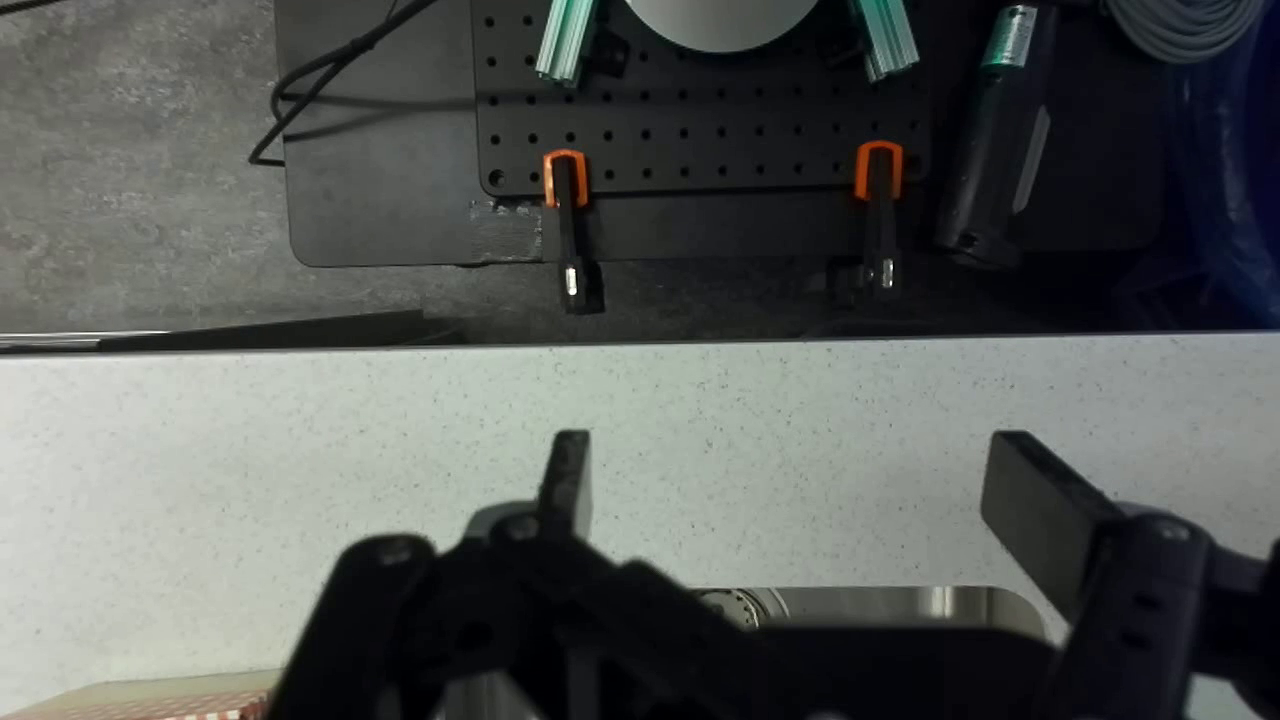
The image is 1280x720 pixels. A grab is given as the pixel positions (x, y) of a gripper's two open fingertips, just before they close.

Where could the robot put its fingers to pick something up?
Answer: [[544, 238], [591, 231]]

